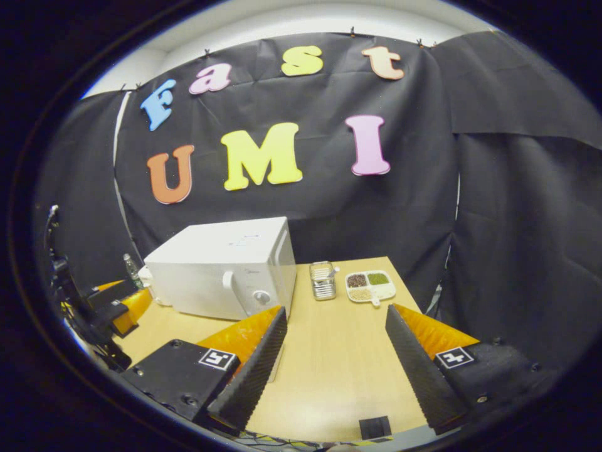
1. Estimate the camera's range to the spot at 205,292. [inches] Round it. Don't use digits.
nineteen inches
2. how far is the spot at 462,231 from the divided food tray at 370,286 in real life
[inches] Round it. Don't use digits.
twenty-three inches
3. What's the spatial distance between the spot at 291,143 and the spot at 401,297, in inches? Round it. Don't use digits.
thirty-two inches
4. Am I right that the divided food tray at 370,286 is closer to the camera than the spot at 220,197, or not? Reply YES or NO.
YES
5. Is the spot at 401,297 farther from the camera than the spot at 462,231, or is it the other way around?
the spot at 462,231
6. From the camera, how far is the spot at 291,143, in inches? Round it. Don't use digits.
thirty-two inches
